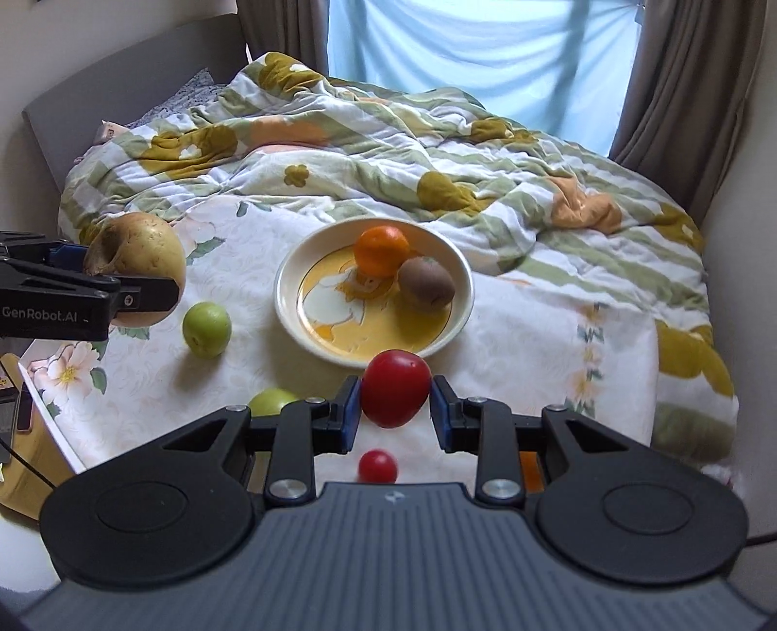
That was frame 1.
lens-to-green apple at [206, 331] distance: 29 centimeters
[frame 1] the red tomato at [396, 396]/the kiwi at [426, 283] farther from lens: the kiwi
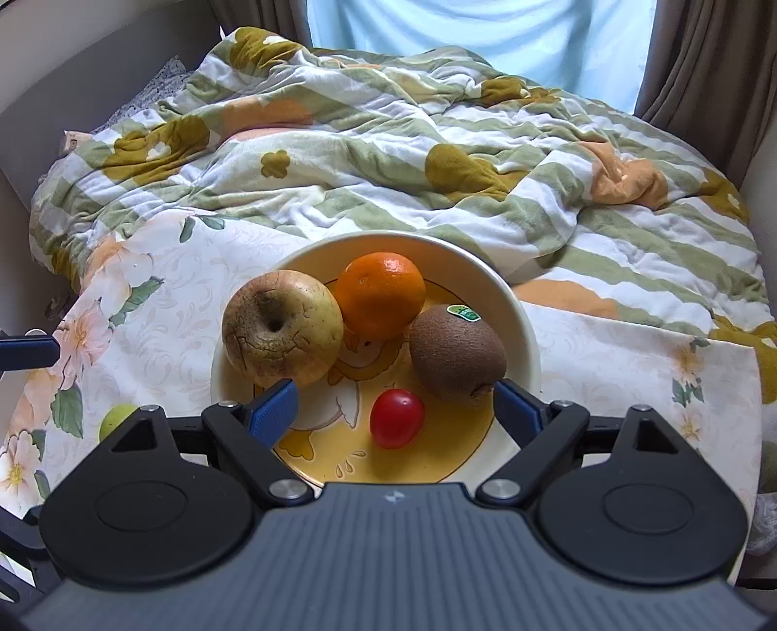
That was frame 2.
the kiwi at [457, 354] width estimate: 5 centimeters
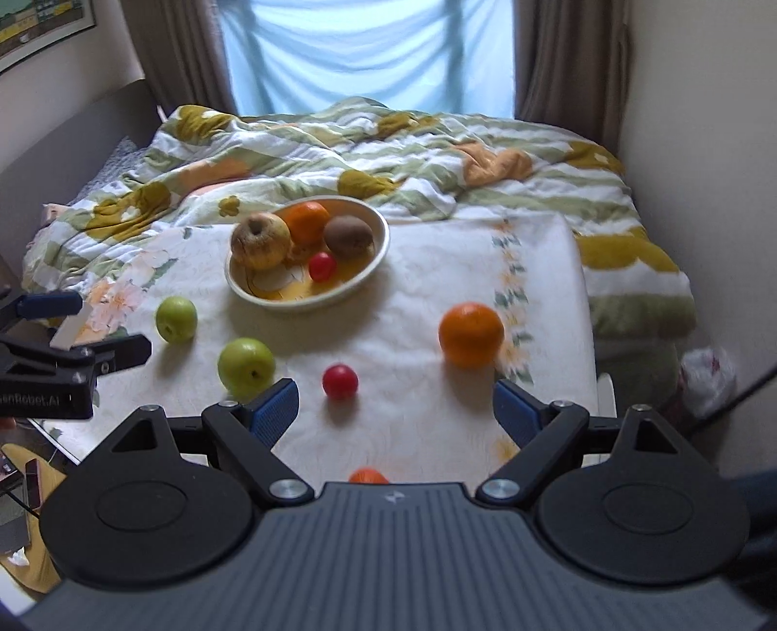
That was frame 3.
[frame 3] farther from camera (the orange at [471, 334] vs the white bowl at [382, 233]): the white bowl
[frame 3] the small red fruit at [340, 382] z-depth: 29 centimeters
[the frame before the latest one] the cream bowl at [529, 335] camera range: 20 centimeters
